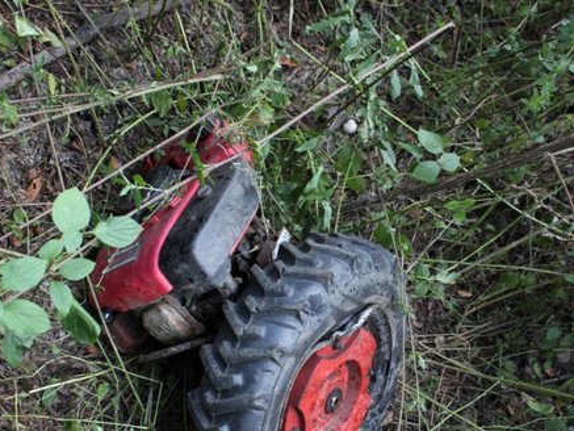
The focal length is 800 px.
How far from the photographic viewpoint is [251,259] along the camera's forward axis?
2738 millimetres

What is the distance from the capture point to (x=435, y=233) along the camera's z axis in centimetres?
350

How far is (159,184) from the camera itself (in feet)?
8.66

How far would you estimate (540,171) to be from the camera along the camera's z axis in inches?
132

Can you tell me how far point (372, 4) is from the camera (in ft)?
12.2

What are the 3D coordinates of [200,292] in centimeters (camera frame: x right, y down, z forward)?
(-27, 24, 250)

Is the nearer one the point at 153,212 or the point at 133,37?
the point at 153,212

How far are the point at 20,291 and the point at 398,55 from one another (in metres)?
1.55

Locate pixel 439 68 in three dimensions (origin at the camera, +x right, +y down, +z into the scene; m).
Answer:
(0.69, -0.66, 3.64)

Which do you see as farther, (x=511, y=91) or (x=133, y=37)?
(x=511, y=91)

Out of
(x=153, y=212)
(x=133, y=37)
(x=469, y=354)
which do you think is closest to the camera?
(x=153, y=212)

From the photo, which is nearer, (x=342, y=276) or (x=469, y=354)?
(x=342, y=276)

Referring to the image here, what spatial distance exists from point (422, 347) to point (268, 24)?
1478 millimetres

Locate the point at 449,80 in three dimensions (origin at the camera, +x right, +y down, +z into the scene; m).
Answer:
(0.64, -0.53, 3.20)

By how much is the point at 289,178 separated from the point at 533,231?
1094 mm

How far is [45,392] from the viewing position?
8.43 feet

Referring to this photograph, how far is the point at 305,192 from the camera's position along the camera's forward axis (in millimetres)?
2818

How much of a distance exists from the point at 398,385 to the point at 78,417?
1230 mm

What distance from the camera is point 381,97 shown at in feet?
11.4

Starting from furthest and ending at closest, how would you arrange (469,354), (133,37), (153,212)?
(469,354), (133,37), (153,212)

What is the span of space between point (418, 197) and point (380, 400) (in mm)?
887

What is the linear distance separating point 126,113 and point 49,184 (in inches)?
15.3

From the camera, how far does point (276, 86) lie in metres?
2.78
